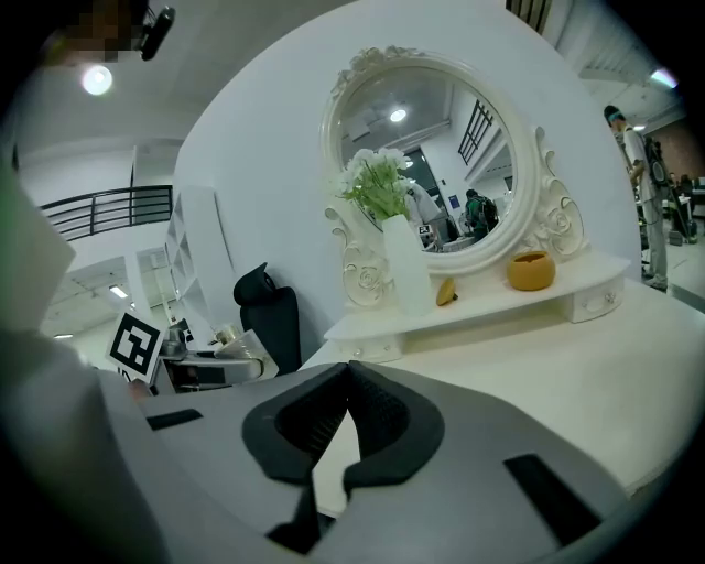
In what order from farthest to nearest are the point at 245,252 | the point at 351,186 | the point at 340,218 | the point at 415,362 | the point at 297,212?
1. the point at 245,252
2. the point at 297,212
3. the point at 340,218
4. the point at 415,362
5. the point at 351,186

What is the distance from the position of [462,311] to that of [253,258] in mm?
954

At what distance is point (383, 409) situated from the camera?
0.070 m

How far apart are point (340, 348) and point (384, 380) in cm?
35.2

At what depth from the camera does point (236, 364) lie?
0.157m

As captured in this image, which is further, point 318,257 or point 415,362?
point 318,257

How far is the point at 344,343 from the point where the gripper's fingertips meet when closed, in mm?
304

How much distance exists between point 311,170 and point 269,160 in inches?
11.94

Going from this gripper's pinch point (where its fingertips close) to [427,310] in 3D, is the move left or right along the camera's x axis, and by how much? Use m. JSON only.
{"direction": "right", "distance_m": 0.164}

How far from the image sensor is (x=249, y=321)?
803 millimetres

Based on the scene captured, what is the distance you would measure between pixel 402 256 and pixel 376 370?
252 millimetres

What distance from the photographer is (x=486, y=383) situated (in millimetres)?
197

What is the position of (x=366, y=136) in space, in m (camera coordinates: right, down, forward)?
(0.043, -0.427, 0.404)

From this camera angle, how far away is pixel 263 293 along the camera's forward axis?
0.685 metres

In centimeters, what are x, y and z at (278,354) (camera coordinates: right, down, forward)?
(-32.3, 32.9, 65.7)

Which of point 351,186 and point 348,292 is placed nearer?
point 351,186

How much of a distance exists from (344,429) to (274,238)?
29.81 inches

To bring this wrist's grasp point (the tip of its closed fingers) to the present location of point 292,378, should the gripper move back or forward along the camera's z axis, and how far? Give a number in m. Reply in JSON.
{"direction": "back", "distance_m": 0.023}

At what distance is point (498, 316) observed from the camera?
31.2 centimetres

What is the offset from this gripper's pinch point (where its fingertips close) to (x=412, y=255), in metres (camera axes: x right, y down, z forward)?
(0.123, -0.099, 0.198)

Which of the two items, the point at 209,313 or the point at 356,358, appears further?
the point at 209,313

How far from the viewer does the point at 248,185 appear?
0.755 meters

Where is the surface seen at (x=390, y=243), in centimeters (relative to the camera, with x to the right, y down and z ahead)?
(7.6, -6.9, 31.9)

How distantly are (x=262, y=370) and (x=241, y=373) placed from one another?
0.095 ft

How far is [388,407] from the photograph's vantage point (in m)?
0.068

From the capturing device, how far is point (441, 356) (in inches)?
12.11

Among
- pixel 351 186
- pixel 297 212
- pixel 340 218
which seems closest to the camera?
pixel 351 186
